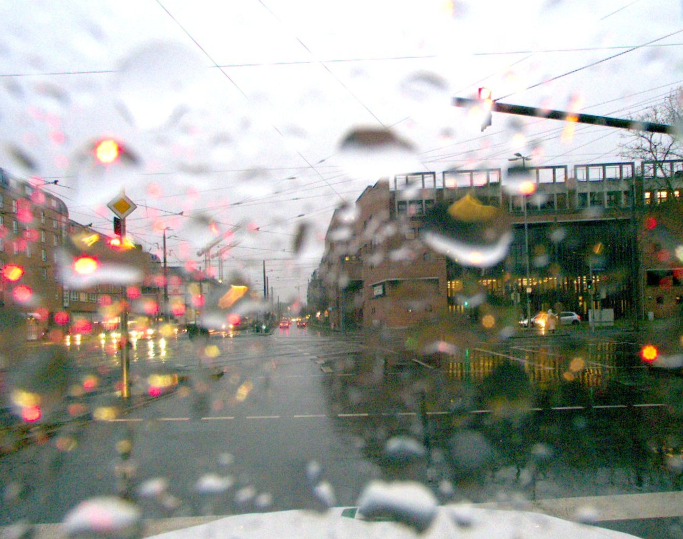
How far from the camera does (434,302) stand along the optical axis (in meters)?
65.6

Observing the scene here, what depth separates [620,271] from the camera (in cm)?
6175

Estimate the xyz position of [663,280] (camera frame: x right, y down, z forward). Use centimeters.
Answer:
(4863, 158, 7449)

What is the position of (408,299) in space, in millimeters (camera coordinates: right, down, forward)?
(8731, 3920, 66211)

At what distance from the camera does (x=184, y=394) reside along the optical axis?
1070 cm

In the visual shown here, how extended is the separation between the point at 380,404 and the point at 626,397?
14.3 feet

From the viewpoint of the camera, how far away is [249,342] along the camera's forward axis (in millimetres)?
57478

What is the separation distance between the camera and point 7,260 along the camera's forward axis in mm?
69963

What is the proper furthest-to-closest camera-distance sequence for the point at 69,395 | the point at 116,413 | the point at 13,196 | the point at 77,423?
the point at 69,395 → the point at 13,196 → the point at 116,413 → the point at 77,423

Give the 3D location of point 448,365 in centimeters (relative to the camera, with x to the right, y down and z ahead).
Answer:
(1380, 1225, 6466)

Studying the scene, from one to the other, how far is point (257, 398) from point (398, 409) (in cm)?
282

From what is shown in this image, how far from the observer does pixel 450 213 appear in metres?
66.5

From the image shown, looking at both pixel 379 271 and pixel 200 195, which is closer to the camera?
pixel 200 195

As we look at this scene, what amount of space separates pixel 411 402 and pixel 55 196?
7951 mm

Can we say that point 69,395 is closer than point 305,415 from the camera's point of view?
No

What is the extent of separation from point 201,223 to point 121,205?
5.18ft

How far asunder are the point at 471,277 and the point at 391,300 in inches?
417

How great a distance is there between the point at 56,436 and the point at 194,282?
505 cm

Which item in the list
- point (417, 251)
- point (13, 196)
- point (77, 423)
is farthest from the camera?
point (417, 251)

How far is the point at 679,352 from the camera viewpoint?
17.8 meters

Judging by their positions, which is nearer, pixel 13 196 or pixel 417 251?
pixel 13 196

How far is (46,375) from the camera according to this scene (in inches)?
721

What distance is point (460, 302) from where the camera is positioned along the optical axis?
65.0 metres
